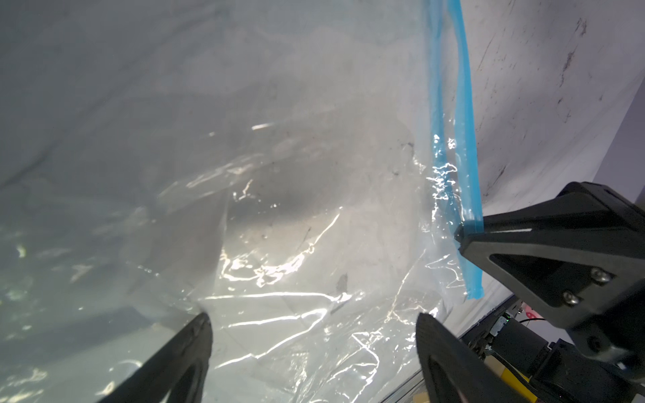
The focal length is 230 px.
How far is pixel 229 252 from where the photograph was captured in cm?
10.1

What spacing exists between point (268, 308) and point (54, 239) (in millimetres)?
89

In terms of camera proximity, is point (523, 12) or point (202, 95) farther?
point (523, 12)

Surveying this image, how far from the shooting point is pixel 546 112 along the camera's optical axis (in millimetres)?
218

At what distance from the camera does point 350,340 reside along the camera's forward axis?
17.8 centimetres

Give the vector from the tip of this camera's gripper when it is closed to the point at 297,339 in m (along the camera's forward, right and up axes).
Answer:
(0.052, -0.011, -0.034)

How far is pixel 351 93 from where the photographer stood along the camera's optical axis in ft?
0.34

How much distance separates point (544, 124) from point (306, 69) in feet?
0.88

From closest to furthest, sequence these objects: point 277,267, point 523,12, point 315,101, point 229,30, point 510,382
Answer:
point 229,30 < point 315,101 < point 277,267 < point 523,12 < point 510,382

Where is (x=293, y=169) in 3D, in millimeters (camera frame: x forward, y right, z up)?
(103, -10, 12)

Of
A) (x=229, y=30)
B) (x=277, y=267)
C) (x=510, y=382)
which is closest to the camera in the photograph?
(x=229, y=30)

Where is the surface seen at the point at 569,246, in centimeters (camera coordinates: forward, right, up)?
(12.4, 13.8, -2.5)

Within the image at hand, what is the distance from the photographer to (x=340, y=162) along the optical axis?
0.11 meters

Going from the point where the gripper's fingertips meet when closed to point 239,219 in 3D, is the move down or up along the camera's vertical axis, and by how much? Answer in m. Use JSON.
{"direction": "up", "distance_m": 0.042}

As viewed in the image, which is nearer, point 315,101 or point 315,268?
point 315,101

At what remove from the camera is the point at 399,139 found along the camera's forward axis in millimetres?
129

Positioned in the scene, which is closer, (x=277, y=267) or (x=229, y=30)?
(x=229, y=30)

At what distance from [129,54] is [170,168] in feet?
0.10

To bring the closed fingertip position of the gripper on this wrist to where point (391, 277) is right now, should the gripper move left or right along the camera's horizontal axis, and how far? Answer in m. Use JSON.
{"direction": "right", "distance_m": 0.059}

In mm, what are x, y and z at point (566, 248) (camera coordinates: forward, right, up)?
(124, 136, -26)

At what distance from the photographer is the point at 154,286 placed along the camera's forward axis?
0.294 feet

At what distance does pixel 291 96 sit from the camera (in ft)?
0.30

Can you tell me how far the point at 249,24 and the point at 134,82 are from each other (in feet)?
0.13

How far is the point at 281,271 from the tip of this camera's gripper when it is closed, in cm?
3.4

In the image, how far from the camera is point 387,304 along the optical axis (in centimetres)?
18.9

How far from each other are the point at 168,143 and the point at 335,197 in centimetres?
7.7

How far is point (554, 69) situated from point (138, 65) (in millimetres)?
297
